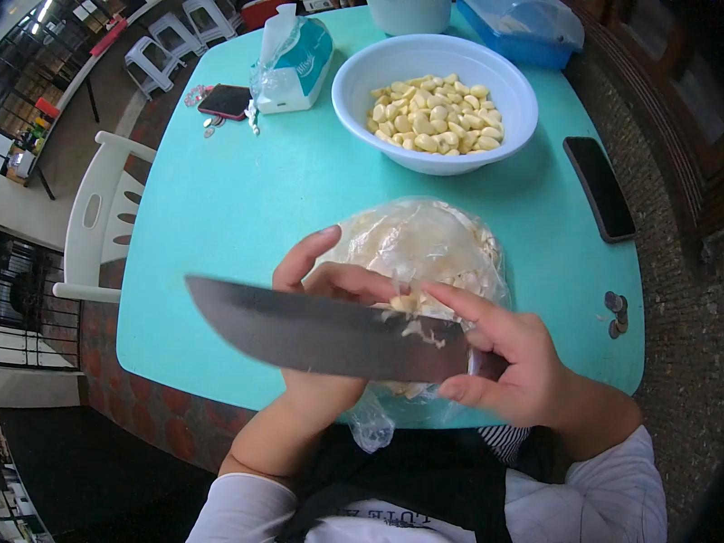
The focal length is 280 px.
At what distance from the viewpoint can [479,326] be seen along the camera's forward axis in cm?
15.5

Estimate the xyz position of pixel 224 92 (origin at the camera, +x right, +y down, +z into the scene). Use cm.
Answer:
(-28.4, -38.8, 45.0)

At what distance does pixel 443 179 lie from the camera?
0.331 m

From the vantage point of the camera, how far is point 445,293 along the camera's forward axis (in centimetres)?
16.5

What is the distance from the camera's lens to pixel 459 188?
0.327 meters

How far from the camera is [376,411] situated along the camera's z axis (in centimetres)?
21.5

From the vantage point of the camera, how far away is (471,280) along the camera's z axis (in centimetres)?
24.4

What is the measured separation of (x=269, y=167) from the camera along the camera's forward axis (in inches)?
15.56

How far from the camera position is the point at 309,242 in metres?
0.147

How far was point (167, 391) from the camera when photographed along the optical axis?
1038 millimetres
